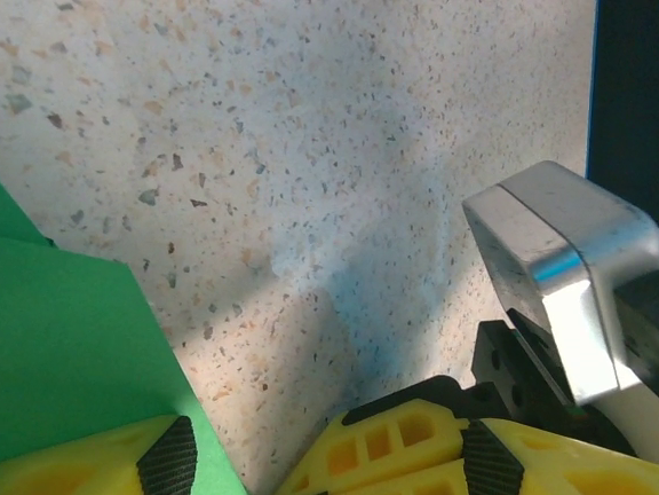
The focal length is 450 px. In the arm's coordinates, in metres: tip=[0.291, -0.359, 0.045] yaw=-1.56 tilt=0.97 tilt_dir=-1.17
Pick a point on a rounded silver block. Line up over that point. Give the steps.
Rounded silver block: pixel (553, 288)
Going straight down, the gripper lands at: (224, 396)
Offset right in the image ≈ 0.020 m
Offset up in the image ≈ 0.033 m
Image right, in the arm's axes = (cos(yaw), sin(yaw)) = (cos(-1.56), sin(-1.56)) = (0.011, -1.000)
Image up, in the arm's axes = (-sin(yaw), cos(yaw)) = (1.000, 0.011)
Move = offset right × image right + offset up × image up = 0.020 × (0.011, -1.000) + 0.033 × (1.000, 0.011) = (0.033, -0.020) m
Target = tip + move = (0.291, -0.359) + (0.033, -0.020) = (0.324, -0.379) m
Length of the move = √(0.033² + (-0.020)²) = 0.039 m
Lined up before moving (within 0.02 m)? 0.039 ≥ 0.02, so no
